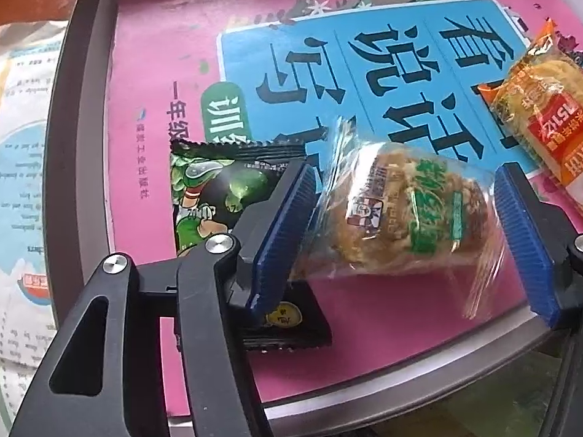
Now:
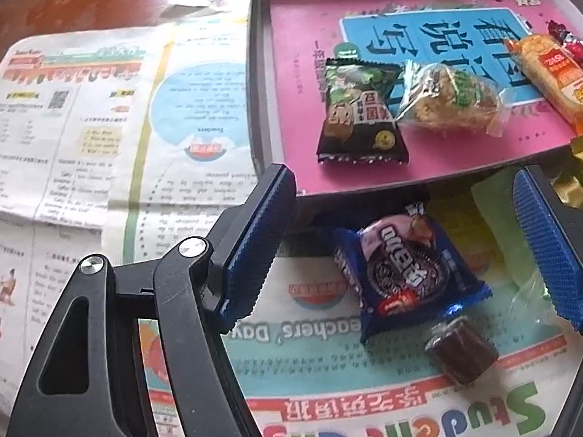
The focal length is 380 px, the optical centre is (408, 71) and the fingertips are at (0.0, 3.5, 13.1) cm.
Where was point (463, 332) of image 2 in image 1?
out of view
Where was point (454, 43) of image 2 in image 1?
[408, 70]
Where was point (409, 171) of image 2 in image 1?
[333, 360]
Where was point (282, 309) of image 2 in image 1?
out of view
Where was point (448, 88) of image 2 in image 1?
[400, 211]
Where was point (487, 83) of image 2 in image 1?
[468, 168]
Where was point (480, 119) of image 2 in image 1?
[459, 264]
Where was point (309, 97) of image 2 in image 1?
[157, 206]
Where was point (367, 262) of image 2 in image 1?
out of view
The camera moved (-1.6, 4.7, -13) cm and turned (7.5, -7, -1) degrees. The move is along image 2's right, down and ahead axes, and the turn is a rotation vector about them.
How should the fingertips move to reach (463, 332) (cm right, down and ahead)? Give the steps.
In image 1: out of view, so can't triangulate
Estimated depth ≈ 14.7 cm
Right of the camera ≈ 2.6 cm
Down from the camera ≈ 12.3 cm
From the fingertips = (right, down, depth) − fingertips = (2.6, 12.3, 14.7) − (0.0, 3.5, 13.1) = (2.6, 8.8, 1.6) cm
Between the fingers? no
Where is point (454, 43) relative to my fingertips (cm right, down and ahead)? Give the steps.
In image 1: (408, 70)
Lens distortion: small
Corrected for the turn = (408, 70) rotated by (-7.5, 7, 1) degrees = (454, 121)
Shift in y = 121 − 43 = 78 px
Pixels from centre = 121 − 71 = 50 px
Depth = (focal length × move down − pixels from centre × move ahead) / shift = (380 × 4.7 − 50 × (-13)) / 78 = (1786 − (-650)) / 78 = 2436 / 78 = 31.2 cm
Right of the camera = (x − centre x) × depth / focal length = (454 − 408) × 31.2 / 380 = 3.8 cm
Down from the camera = (y − centre y) × depth / focal length = (43 − 71) × 31.2 / 380 = -2.3 cm
From the fingertips = (right, down, depth) − fingertips = (3.8, -2.3, 31.2) − (0.0, 3.5, 13.1) = (3.8, -5.8, 18.1) cm
Between the fingers? no
